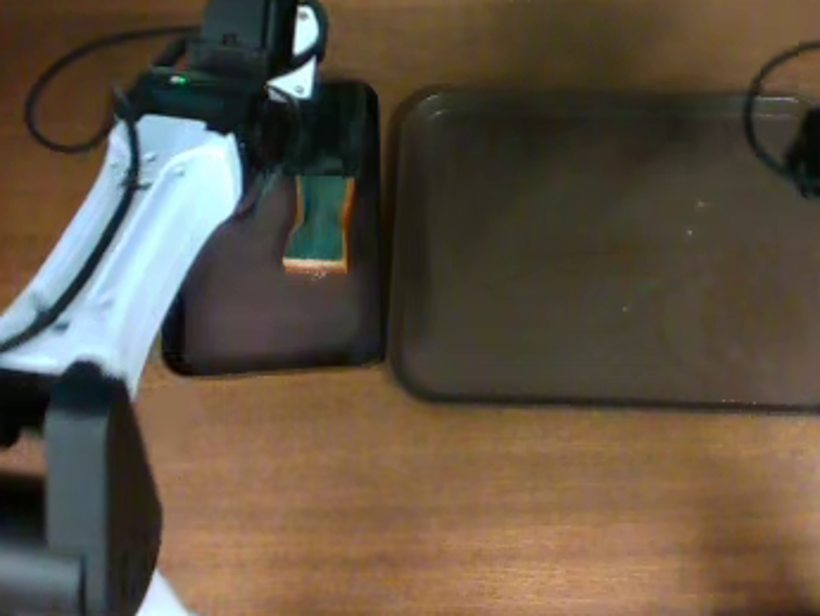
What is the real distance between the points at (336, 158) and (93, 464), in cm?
37.8
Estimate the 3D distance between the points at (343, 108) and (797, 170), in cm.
33.9
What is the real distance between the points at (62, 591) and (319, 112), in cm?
40.7
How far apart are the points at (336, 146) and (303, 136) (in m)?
0.03
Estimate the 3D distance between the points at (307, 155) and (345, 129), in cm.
3.7
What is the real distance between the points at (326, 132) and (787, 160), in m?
0.35
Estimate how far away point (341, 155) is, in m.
0.79
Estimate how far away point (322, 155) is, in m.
0.79
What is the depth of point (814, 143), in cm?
75.8
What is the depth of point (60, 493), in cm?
45.1
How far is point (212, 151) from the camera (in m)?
0.58
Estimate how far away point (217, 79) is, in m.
0.62
